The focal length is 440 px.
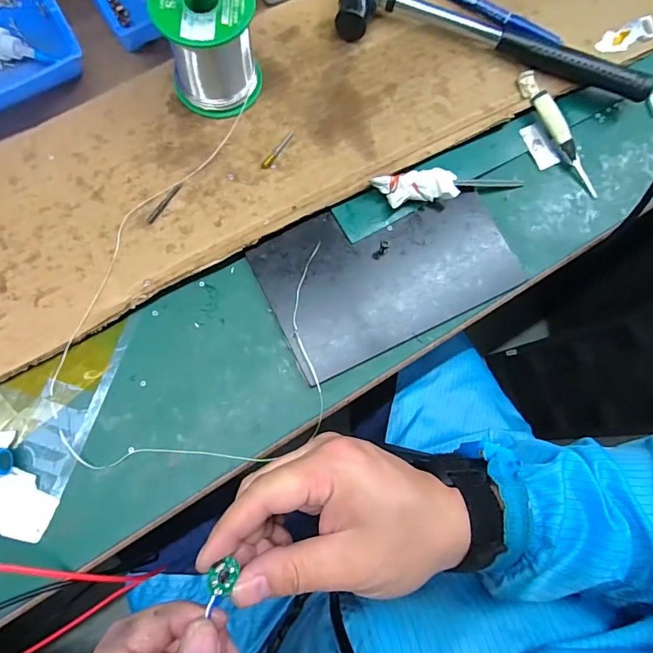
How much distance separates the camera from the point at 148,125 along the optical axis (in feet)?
1.132

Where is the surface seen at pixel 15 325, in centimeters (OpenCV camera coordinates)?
(-22.0, -0.1, 30.4)

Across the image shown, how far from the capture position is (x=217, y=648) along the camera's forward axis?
0.625 feet

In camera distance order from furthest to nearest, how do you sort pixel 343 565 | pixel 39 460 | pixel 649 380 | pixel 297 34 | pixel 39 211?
pixel 649 380, pixel 297 34, pixel 39 211, pixel 39 460, pixel 343 565

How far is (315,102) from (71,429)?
0.311 meters

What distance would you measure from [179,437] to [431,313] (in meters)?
0.206

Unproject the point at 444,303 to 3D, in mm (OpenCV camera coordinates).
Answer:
(90, -18, 342)

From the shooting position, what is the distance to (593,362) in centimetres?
83.9

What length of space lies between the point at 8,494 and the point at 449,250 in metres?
0.362

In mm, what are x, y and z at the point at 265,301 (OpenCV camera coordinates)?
(-47, -19, 332)

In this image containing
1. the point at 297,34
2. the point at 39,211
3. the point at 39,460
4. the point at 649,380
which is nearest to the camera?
the point at 39,460

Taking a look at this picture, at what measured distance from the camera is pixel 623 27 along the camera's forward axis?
392 mm

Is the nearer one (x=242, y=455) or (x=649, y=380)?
(x=242, y=455)

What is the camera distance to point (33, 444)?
29.1 cm

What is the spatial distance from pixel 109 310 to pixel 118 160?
4.68 inches

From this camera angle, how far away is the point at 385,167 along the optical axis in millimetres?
351

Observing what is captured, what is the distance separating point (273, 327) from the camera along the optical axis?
1.079 ft

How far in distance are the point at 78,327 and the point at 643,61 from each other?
0.512 m

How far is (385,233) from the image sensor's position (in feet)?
1.143

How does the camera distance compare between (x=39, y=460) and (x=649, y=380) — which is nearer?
(x=39, y=460)

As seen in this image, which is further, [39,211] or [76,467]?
[39,211]

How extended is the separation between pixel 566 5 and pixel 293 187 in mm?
291

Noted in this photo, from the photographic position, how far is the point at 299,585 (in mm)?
206
